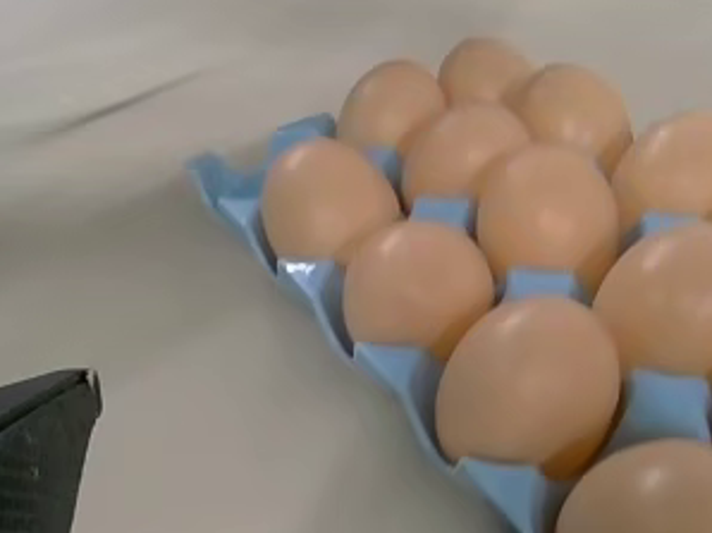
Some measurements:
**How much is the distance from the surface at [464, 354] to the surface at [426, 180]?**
A string stretched from the surface at [464, 354] to the surface at [426, 180] would measure 8.9 cm.

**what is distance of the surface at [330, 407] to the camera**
From the lens, the surface at [330, 407] is about 28.8 cm away.

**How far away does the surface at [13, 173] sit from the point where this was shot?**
The estimated depth of the surface at [13, 173] from the camera is 42.9 cm.

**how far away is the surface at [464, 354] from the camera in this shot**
From where the picture was taken, the surface at [464, 354] is about 21.8 cm away.

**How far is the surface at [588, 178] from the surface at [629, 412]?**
The 3D distance between the surface at [588, 178] and the surface at [629, 412] comes to 7.9 cm.

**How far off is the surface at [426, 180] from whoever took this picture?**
The depth of the surface at [426, 180] is 29.4 cm.

